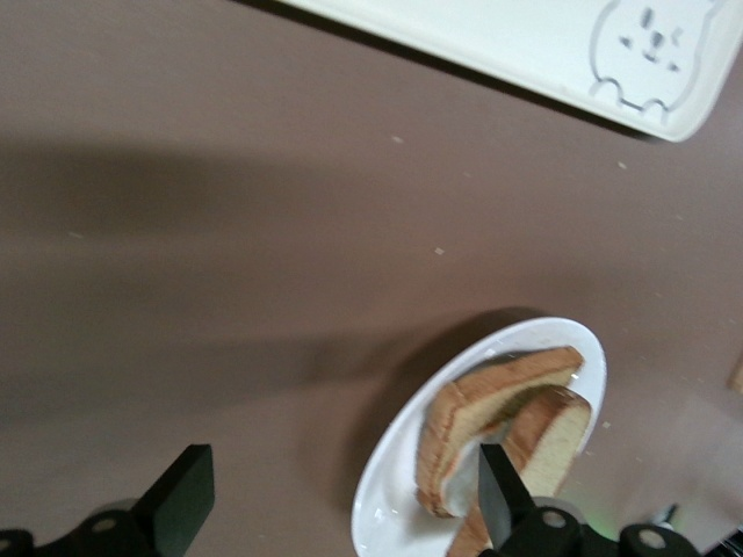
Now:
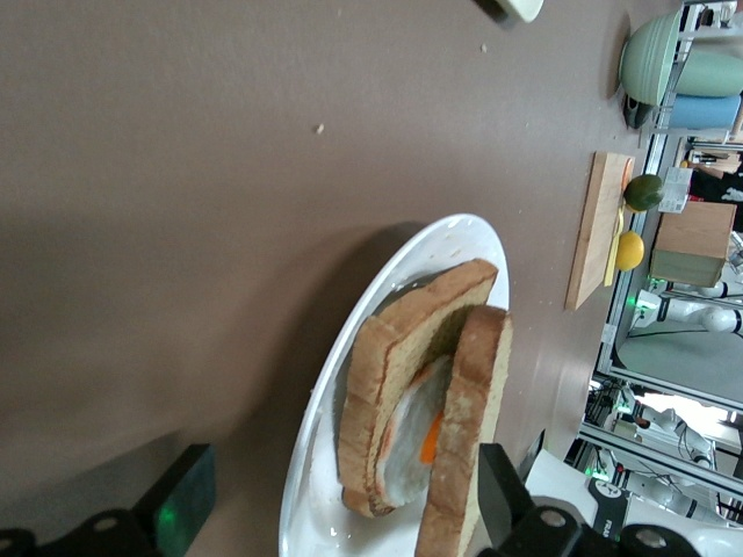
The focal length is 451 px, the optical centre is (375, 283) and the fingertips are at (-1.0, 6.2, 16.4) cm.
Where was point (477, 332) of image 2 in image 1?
[534, 413]
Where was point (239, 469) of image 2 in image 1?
[343, 451]
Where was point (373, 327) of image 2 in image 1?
[448, 390]
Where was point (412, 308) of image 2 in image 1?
[486, 381]
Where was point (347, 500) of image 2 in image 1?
[418, 496]
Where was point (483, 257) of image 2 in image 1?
[575, 346]
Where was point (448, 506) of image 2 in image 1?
[477, 529]
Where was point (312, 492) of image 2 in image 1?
[390, 482]
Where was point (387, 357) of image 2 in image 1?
[452, 414]
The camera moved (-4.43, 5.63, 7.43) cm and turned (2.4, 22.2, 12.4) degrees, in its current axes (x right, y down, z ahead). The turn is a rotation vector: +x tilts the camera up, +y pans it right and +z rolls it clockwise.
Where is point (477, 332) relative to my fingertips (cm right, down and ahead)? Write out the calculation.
In image 1: (534, 413)
Lens distortion: small
Without the rotation = (534, 413) rotated by (-2.4, -22.2, -12.4) degrees = (380, 407)
Parallax in x = 380 - 477 = -97 px
Pixels from centre = 380 - 375 = 5 px
Depth = (focal length * move right - pixels from centre * move ahead) / parallax = (451 * (-4.43) - 5 * 7.43) / (-97) = (-1997.93 - 37.15) / (-97) = -2035.08 / (-97) = 21.0 cm
Right of the camera = (x - centre x) * depth / focal length = (477 - 375) * 21.0 / 451 = 4.7 cm
Down from the camera = (y - centre y) * depth / focal length = (332 - 283) * 21.0 / 451 = 2.3 cm
Offset = (right, down, depth) - fingertips = (4.7, 2.3, 21.0) - (-1.0, 6.2, 16.4) = (5.7, -3.9, 4.6) cm
Between the fingers? no
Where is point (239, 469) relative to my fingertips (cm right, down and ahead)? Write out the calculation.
In image 1: (343, 451)
Lens distortion: small
Without the rotation = (343, 451) rotated by (-2.4, -22.2, -12.4) degrees = (198, 514)
Parallax in y = 514 - 469 = 45 px
Pixels from centre = 514 - 283 = 231 px
Depth = (focal length * move down - pixels from centre * move ahead) / parallax = (451 * 5.63 - 231 * 7.43) / 45 = (2539.13 - 1716.33) / 45 = 822.8 / 45 = 18.3 cm
Right of the camera = (x - centre x) * depth / focal length = (239 - 375) * 18.3 / 451 = -5.5 cm
Down from the camera = (y - centre y) * depth / focal length = (469 - 283) * 18.3 / 451 = 7.5 cm
Offset = (right, down, depth) - fingertips = (-5.5, 7.5, 18.3) - (-1.0, 6.2, 16.4) = (-4.5, 1.3, 1.9) cm
Between the fingers? no
